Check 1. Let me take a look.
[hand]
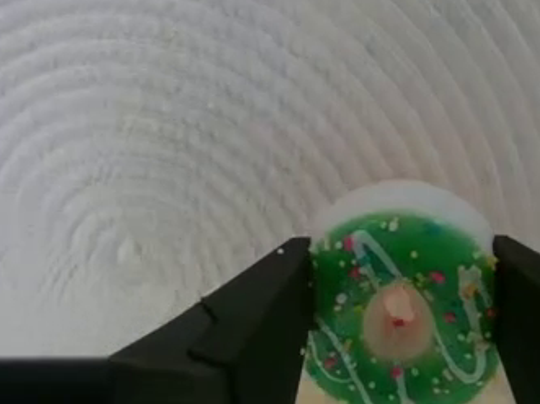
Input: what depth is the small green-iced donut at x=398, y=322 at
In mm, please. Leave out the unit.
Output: 92
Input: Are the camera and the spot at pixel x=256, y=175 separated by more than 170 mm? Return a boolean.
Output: False
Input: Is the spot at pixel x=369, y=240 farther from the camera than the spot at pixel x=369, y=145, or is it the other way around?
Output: spot at pixel x=369, y=145
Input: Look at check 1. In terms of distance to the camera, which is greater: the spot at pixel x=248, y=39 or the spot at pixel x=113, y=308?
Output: spot at pixel x=113, y=308
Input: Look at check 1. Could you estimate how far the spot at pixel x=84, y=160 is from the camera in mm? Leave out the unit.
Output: 141
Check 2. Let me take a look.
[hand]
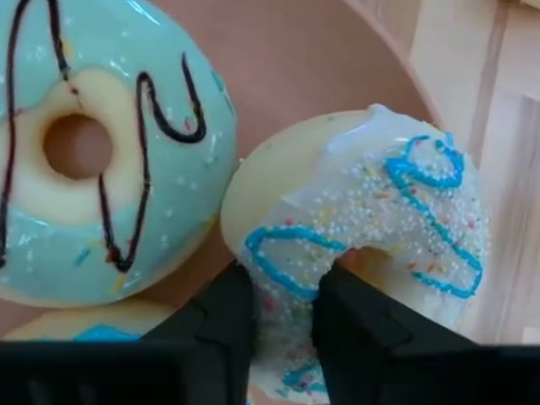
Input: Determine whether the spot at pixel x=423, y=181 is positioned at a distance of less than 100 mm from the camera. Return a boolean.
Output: True
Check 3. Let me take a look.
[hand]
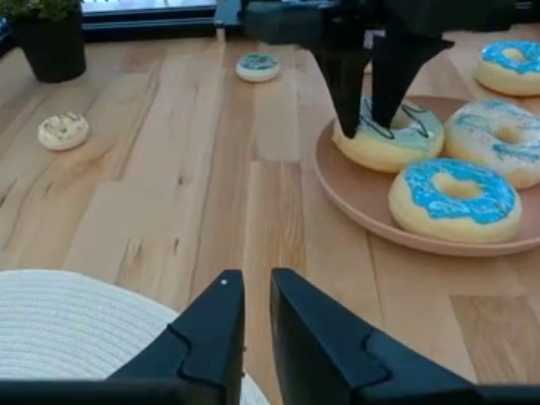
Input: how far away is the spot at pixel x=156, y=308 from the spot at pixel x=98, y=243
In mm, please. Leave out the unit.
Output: 84
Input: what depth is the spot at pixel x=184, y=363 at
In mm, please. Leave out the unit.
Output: 62
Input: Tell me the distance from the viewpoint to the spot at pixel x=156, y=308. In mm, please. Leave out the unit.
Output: 296
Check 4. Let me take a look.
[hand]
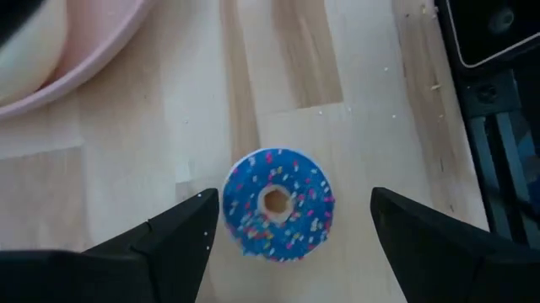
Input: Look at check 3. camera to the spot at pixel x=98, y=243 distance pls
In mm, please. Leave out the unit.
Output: 345
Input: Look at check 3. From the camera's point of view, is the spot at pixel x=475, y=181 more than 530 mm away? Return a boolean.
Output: False
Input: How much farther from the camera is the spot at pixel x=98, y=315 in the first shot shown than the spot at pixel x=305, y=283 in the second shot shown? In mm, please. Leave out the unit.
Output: 77
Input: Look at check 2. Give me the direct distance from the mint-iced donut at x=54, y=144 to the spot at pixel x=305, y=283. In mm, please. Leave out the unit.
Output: 77
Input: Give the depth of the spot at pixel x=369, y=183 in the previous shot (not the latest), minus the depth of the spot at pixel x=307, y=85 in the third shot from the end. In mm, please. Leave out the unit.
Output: 256
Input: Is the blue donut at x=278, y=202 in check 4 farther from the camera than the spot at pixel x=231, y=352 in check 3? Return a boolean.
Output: True
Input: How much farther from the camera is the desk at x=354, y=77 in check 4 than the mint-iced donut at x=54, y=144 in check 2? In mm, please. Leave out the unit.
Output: 22
